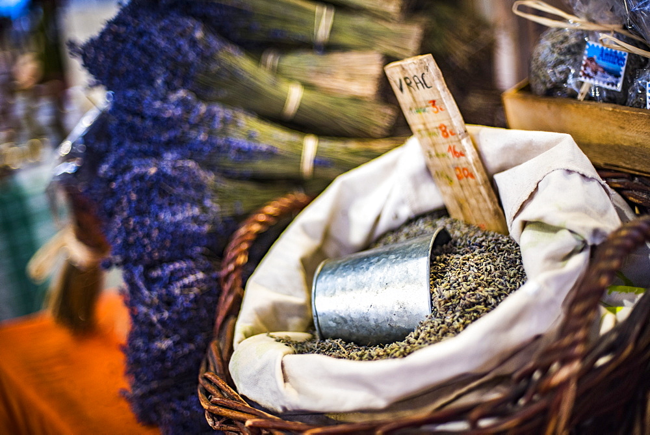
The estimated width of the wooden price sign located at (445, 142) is 4 centimetres.
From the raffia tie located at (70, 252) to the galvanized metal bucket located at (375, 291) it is 51 centimetres.
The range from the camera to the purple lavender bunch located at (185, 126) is 69 centimetres.
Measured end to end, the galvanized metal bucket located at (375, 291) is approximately 12 centimetres.
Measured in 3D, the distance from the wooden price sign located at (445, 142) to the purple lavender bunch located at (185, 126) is 28 centimetres.
